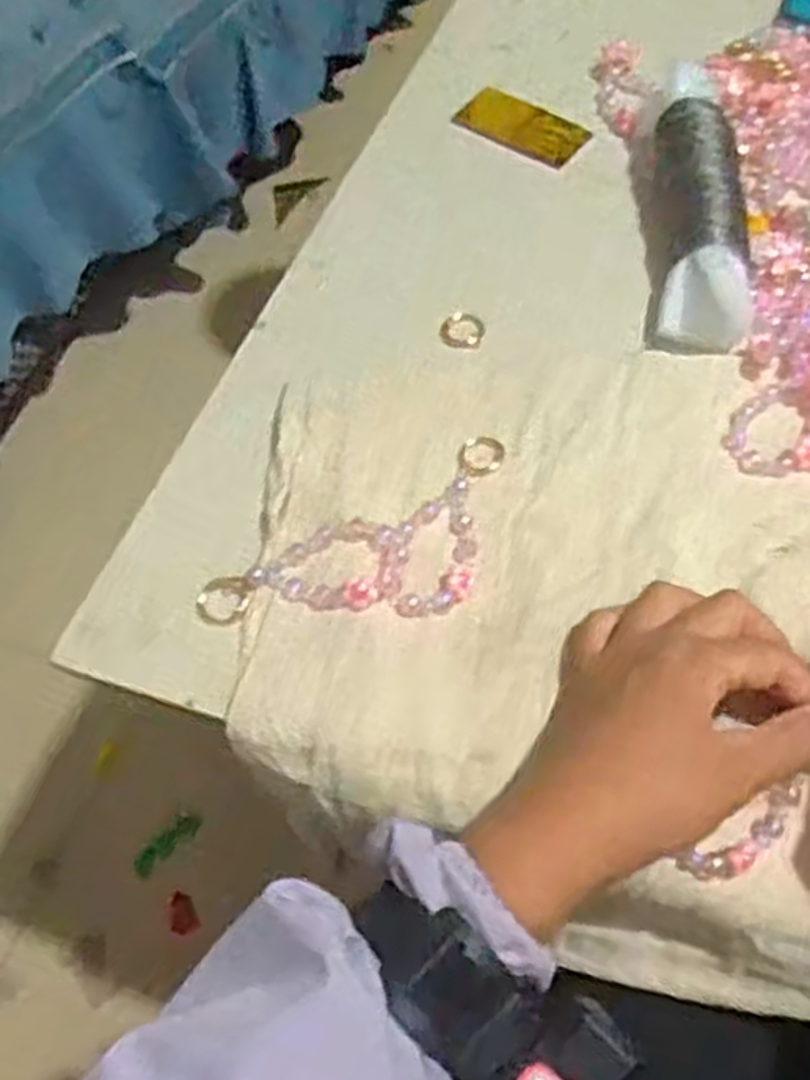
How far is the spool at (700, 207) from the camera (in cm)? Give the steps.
Edges: (700, 65), (702, 354)
Real span: about 15.8 cm
Span in pixels = sqrt((702 - 700)^2 + (354 - 65)^2) = 289 px
Focal length: about 1050 px
Depth = focal length * real span / span in pixels = 1050 * 15.8 / 289 = 57.4 cm
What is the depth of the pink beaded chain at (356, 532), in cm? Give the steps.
Edges: (200, 618), (507, 453)
Real span: about 16.0 cm
Span in pixels = sqrt((507 - 200)^2 + (618 - 453)^2) = 349 px
Depth = focal length * real span / span in pixels = 1050 * 16.0 / 349 = 48.1 cm
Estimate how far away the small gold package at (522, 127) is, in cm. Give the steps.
Edges: (466, 102), (579, 151)
Real span: about 7.5 cm
Span in pixels = sqrt((579 - 466)^2 + (151 - 102)^2) = 123 px
Depth = focal length * real span / span in pixels = 1050 * 7.5 / 123 = 64.0 cm
